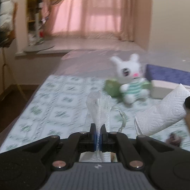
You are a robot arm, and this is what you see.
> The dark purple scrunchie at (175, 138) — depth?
28.9 cm
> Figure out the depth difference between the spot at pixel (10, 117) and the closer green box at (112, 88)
58.7 cm
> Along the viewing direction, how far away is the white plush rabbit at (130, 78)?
45.8 cm
